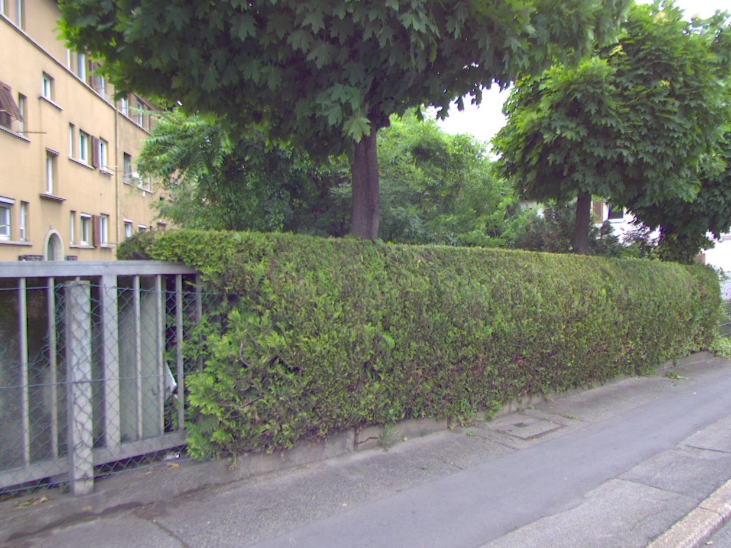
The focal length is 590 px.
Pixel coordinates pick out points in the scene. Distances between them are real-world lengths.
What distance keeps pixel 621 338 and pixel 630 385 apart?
0.60 meters

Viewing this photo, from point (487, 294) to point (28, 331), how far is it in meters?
3.86

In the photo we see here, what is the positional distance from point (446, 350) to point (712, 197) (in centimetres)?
741

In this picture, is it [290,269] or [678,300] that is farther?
[678,300]

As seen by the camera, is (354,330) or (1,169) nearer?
(354,330)

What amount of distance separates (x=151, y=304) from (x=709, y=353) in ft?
34.2

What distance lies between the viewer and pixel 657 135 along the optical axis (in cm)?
715

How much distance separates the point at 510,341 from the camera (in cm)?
584

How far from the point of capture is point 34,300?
304 centimetres

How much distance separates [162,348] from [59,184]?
700 inches

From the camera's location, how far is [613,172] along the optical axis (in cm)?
736

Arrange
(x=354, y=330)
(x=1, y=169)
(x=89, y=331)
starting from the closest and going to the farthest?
(x=89, y=331)
(x=354, y=330)
(x=1, y=169)

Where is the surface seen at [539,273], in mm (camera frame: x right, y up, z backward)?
(1792, 3, -6223)

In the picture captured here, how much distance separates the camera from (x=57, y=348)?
10.2 ft

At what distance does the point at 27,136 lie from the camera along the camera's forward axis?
53.9 feet

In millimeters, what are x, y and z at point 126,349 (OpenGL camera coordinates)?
(-1432, -437, -3417)

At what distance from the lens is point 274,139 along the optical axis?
16.8 ft

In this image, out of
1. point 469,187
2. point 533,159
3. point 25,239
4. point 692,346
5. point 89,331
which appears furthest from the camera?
point 25,239

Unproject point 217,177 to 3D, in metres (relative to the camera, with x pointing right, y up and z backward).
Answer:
(-3.29, 2.08, -12.90)

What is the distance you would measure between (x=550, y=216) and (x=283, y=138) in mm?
9848

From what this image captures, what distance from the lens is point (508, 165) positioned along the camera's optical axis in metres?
8.63

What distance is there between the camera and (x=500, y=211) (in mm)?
12610

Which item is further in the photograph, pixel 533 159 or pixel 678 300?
pixel 678 300
